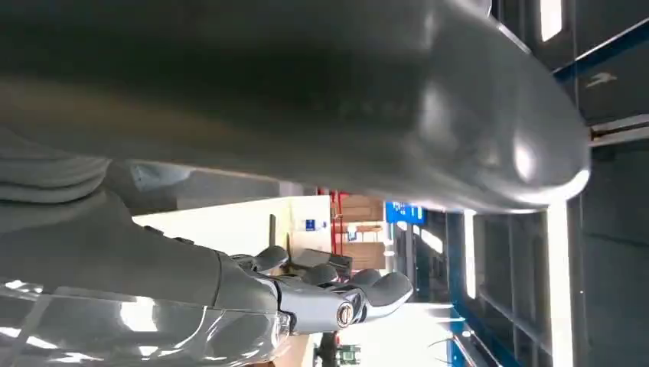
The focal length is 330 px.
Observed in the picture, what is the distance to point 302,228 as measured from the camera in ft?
4.82
